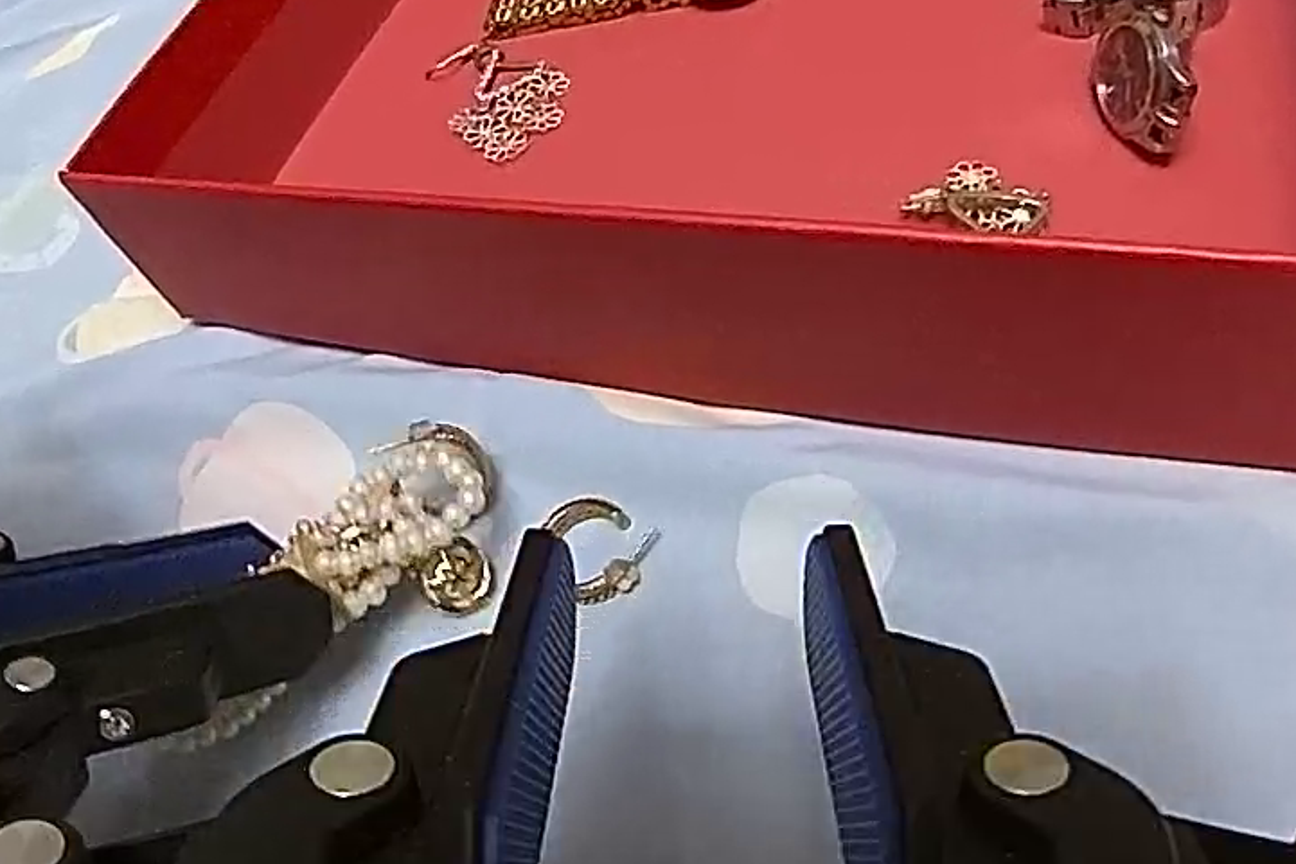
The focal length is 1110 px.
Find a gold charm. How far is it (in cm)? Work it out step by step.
Location: (964, 194)
Edges: (928, 186), (1048, 213)
Size in the image = √((1048 − 928)² + (213 − 186)²) = 123 px
Real size ≈ 2.2 cm
Depth = focal length × real size / size in the image = 1110 × 2.2 / 123 = 19.9 cm
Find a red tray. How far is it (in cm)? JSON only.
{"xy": [703, 234], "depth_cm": 14.5}
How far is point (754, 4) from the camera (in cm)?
25.5
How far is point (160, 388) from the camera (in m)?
0.22
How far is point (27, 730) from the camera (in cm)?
10.1
